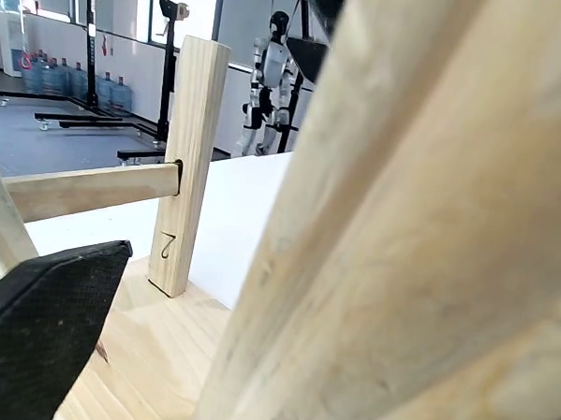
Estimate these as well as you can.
(1) please estimate depth for point x=51, y=284
Solution: 6 cm
(2) Depth reading at point x=457, y=385?
Solution: 8 cm
(3) checking depth order, point x=66, y=268 or point x=164, y=192 nearer the camera?
Solution: point x=66, y=268
(4) How far back from the lens is point x=95, y=279?
Solution: 8 cm
